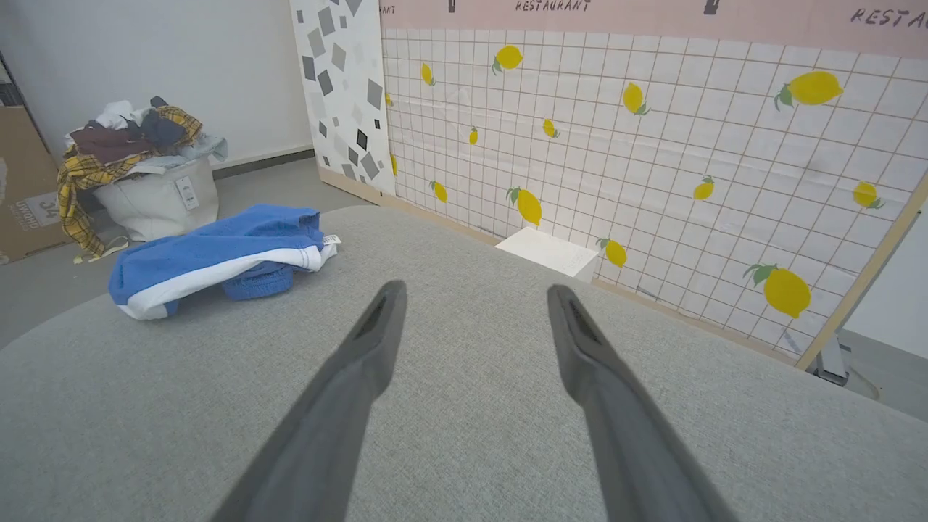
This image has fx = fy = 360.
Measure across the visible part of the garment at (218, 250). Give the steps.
Actual span ≈ 8.6 cm
Edges: (209, 223), (236, 300)
Apparent span = √((236 − 209)² + (300 − 223)²) = 82 px
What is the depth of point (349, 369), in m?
0.08
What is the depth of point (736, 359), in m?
0.31
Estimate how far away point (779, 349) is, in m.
0.71
